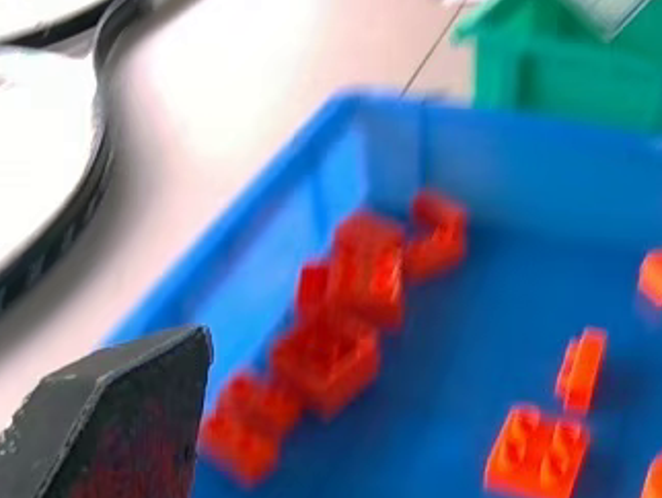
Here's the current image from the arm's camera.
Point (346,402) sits 29.8cm from the camera.
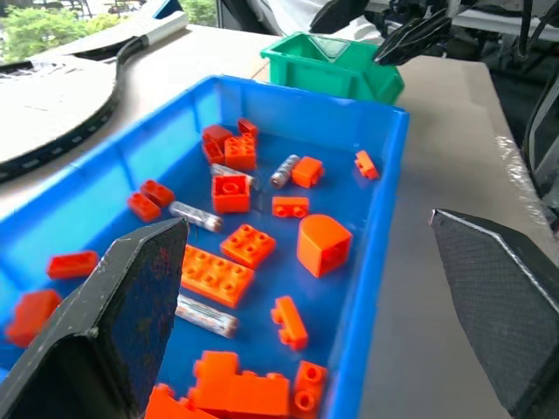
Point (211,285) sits 22.8cm from the camera.
